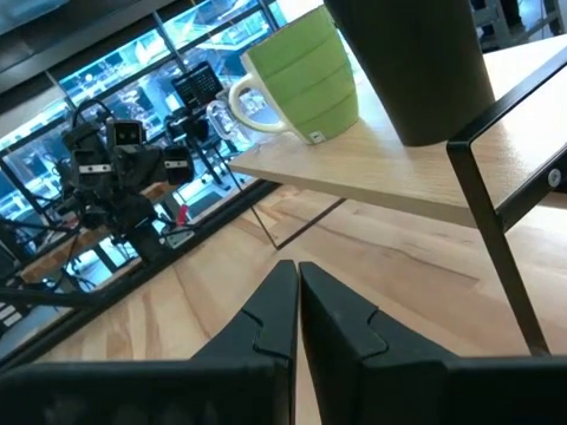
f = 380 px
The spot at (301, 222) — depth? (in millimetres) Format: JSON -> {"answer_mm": 604}
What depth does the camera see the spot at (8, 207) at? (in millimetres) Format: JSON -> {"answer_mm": 3082}
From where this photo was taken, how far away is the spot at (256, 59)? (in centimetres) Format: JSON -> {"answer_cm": 33.2}
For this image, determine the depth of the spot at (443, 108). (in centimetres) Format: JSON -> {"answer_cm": 22.1}
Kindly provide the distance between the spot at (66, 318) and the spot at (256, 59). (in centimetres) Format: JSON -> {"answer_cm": 65.4}
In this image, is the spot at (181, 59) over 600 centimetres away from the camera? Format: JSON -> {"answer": false}
